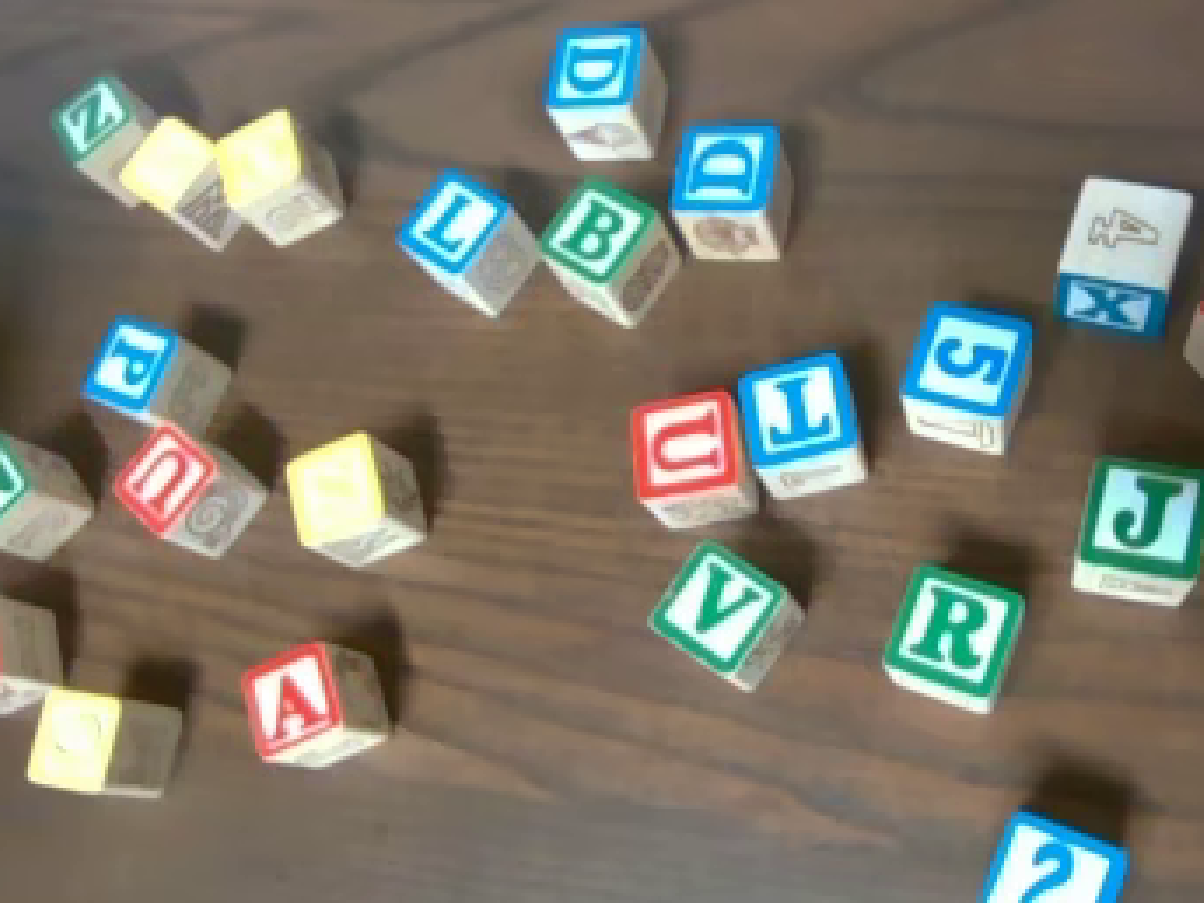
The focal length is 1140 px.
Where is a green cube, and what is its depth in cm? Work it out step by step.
Location: (1139, 547)
Endpoints: (1132, 600), (1155, 462)
Size in the image = √((1155 − 1132)² + (600 − 462)²) = 140 px
Real size ≈ 3.7 cm
Distance from the camera = focal length × real size / size in the image = 1140 × 3.7 / 140 = 30.1 cm
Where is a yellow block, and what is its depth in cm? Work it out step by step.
Location: (82, 715)
Endpoints: (63, 790), (85, 694)
Size in the image = √((85 − 63)² + (790 − 694)²) = 98 px
Real size ≈ 3.1 cm
Distance from the camera = focal length × real size / size in the image = 1140 × 3.1 / 98 = 36.1 cm
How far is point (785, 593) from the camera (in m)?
0.31
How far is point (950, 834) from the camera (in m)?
0.32
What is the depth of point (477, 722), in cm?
36.0
